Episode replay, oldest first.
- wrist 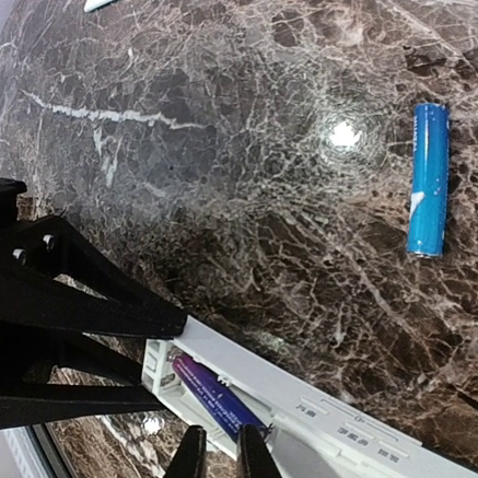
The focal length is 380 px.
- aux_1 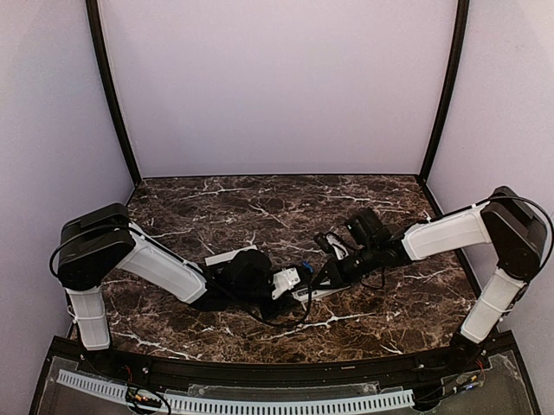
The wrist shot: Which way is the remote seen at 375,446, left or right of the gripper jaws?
right
